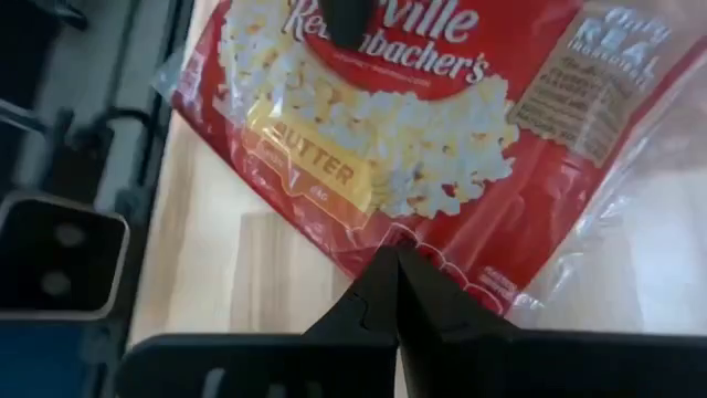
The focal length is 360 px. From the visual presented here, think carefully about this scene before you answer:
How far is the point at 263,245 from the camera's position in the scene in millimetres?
133

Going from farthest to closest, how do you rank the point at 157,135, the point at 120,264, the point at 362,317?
1. the point at 157,135
2. the point at 120,264
3. the point at 362,317

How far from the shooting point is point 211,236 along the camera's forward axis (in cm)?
14.3

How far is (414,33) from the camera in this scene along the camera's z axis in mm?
108

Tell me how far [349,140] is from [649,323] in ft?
0.300

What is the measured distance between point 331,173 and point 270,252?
39 millimetres

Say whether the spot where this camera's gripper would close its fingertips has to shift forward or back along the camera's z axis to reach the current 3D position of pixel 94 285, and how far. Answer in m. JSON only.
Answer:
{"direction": "forward", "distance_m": 0.039}

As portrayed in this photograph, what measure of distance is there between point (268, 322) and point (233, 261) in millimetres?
28

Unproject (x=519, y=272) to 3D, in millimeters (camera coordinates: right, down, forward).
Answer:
(41, 18, 90)

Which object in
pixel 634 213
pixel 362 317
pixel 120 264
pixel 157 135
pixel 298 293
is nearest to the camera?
pixel 362 317

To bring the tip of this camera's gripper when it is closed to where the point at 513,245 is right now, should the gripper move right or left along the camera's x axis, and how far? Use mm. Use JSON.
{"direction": "right", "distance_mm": 29}

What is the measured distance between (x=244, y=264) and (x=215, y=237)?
1.9 centimetres

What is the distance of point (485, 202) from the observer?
0.094 m

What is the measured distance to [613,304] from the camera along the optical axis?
8.7 cm

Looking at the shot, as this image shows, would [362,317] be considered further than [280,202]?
No

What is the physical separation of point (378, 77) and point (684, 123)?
0.083 metres

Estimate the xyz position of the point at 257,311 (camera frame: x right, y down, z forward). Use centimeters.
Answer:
(-3.5, 3.8, 12.5)

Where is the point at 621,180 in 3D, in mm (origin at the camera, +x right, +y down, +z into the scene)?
(67, -5, 91)

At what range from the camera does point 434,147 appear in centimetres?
10.2

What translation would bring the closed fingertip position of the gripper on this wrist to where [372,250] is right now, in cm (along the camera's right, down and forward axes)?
(-0.6, -0.4, -0.2)

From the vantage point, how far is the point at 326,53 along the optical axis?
120 millimetres

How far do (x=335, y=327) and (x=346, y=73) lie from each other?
8.5 cm

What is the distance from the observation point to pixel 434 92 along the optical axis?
0.343ft

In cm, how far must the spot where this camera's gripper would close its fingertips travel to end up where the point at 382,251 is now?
1.1

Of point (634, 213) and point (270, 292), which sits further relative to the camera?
point (270, 292)

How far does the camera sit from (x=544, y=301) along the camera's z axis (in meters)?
0.092

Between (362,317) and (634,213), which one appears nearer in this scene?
(362,317)
